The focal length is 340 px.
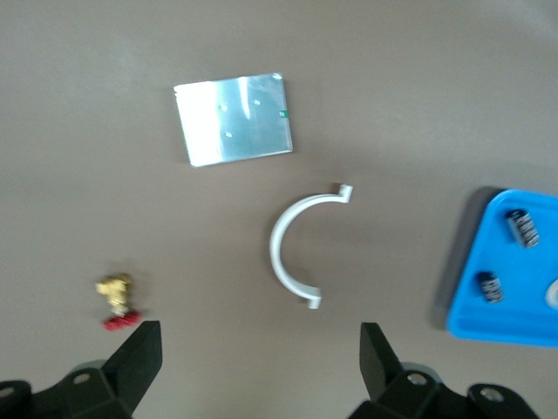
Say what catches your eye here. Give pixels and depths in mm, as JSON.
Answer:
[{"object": "tray", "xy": [523, 305], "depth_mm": 605}]

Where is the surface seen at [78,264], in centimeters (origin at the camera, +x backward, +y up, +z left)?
(-48.7, -7.4, 29.5)

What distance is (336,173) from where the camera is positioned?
0.500m

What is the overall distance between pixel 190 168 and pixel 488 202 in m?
0.451

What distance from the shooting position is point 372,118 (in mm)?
485

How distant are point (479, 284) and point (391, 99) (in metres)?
0.350

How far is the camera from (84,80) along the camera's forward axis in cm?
42.6

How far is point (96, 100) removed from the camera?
0.434m

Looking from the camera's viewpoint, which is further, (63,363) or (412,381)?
(63,363)

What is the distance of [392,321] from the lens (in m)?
0.583

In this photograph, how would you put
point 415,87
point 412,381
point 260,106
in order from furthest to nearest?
point 415,87
point 260,106
point 412,381

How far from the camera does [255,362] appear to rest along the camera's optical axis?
570mm

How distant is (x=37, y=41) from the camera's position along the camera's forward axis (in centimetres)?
40.9

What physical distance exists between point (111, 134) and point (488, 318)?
681mm

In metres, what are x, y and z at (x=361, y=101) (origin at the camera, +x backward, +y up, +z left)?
(-0.476, 0.158, -0.113)

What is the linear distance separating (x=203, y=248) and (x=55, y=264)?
0.212 meters

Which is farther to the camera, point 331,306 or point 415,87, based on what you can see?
point 331,306

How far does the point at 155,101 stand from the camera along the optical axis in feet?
1.453
